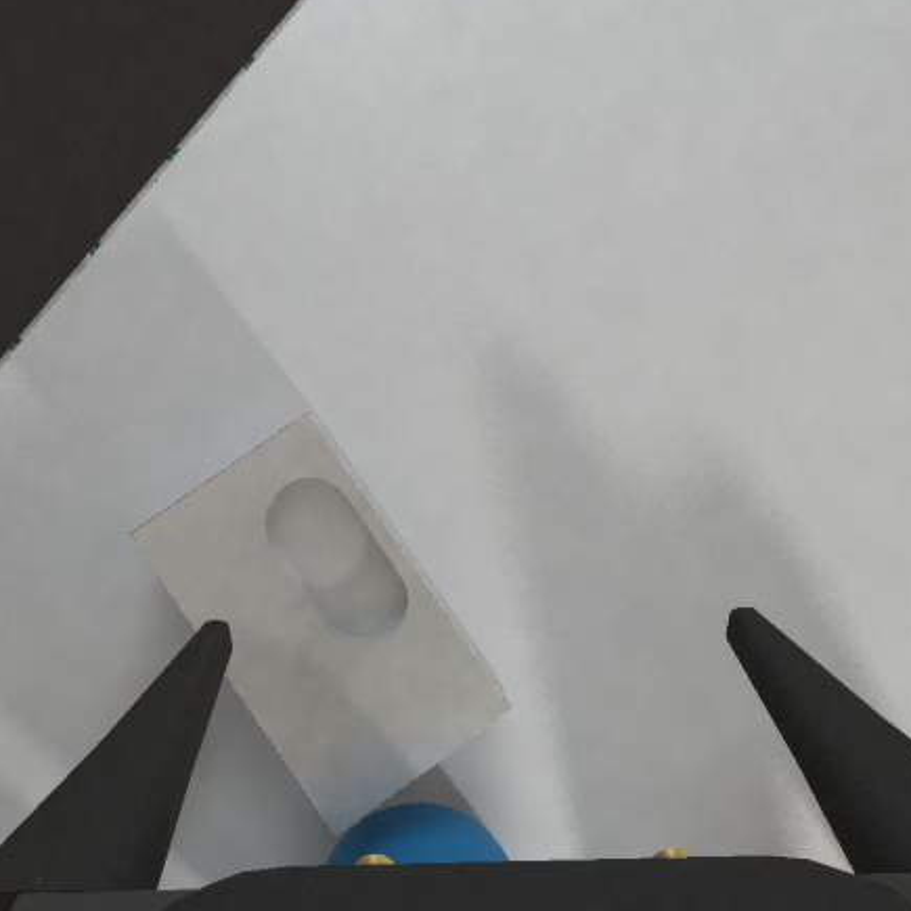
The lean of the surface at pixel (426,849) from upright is 4 degrees.
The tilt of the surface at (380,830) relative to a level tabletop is 83 degrees.
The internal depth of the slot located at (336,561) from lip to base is 0.011 m.
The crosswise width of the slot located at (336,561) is 0.031 m.
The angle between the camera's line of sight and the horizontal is 85 degrees.
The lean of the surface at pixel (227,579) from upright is 90 degrees.
